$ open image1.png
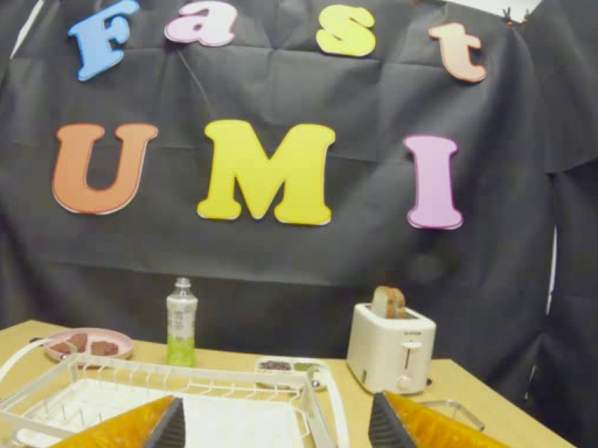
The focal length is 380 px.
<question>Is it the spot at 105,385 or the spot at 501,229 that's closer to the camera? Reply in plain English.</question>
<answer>The spot at 105,385 is the nearer one.</answer>
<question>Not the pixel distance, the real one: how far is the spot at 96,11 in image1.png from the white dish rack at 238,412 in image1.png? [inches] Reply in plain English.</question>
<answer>About 55.3 inches apart.</answer>
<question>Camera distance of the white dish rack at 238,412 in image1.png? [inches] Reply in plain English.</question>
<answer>Somewhere near 18.8 inches.</answer>
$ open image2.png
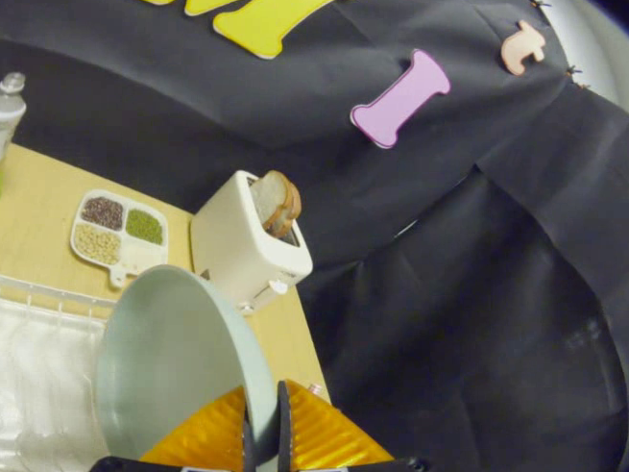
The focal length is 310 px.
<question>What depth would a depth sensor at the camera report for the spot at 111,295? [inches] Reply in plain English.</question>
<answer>The camera is 13.3 inches from the spot at 111,295.</answer>
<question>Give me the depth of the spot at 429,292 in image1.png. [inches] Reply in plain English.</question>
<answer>Its depth is about 36.9 inches.</answer>
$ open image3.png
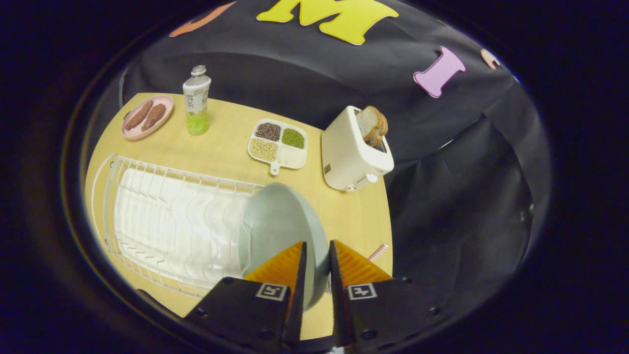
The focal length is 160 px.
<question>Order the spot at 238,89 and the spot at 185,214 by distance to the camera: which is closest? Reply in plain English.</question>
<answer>The spot at 185,214 is the nearer one.</answer>
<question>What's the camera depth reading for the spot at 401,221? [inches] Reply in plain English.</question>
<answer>The spot at 401,221 sits about 31.7 inches away.</answer>
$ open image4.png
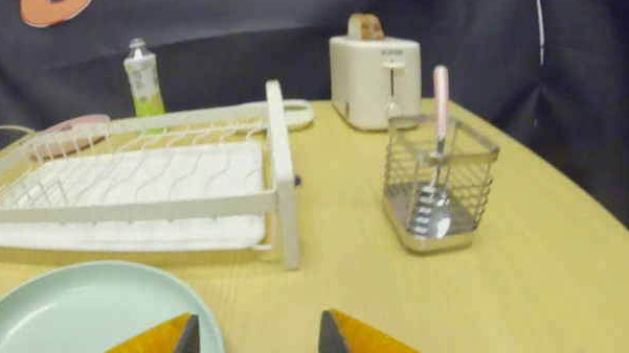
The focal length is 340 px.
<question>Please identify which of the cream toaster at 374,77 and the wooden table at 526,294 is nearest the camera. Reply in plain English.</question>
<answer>The wooden table is nearer.</answer>
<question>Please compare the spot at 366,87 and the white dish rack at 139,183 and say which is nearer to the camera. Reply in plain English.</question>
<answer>The white dish rack at 139,183, by the look of it.</answer>
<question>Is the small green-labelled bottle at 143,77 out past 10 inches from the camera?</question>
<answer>Yes.</answer>
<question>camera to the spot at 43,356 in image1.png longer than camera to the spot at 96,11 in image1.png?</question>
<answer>No.</answer>
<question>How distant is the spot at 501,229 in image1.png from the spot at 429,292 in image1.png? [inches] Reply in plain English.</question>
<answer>approx 12.0 inches</answer>
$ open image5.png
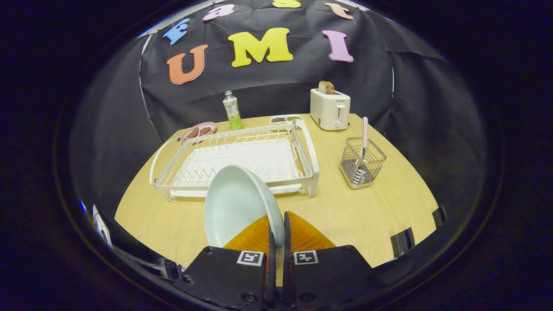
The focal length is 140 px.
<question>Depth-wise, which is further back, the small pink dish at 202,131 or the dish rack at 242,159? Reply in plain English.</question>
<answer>Looks like the small pink dish.</answer>
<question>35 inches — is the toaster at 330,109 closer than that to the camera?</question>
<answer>Yes.</answer>
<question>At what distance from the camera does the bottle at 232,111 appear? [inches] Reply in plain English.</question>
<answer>The depth is 20.4 inches.</answer>
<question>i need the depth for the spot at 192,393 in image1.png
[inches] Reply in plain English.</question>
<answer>Roughly 20.6 inches.</answer>
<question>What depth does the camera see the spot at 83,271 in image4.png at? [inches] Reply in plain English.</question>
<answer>The camera is 7.8 inches from the spot at 83,271 in image4.png.</answer>
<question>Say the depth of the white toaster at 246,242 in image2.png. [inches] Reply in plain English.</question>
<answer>The camera is 16.1 inches from the white toaster at 246,242 in image2.png.</answer>
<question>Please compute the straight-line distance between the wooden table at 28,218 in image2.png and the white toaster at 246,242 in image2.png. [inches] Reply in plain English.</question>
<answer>roughly 13.1 inches</answer>
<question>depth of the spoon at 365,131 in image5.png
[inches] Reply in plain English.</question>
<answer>The depth is 11.2 inches.</answer>
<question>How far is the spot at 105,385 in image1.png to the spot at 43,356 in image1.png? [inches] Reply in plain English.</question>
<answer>About 8.6 inches apart.</answer>
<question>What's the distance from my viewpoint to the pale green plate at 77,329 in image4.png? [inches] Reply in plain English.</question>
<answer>Close to 6.5 inches.</answer>
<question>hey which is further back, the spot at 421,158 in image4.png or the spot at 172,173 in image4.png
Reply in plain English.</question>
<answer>That would be the spot at 172,173 in image4.png.</answer>
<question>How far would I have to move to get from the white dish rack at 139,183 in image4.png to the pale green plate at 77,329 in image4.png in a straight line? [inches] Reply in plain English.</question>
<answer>It comes to 9.2 inches.</answer>
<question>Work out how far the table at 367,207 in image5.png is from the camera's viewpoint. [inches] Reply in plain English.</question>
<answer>Its depth is about 9.4 inches.</answer>
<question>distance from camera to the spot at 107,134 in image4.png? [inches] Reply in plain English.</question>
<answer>The camera is 16.1 inches from the spot at 107,134 in image4.png.</answer>
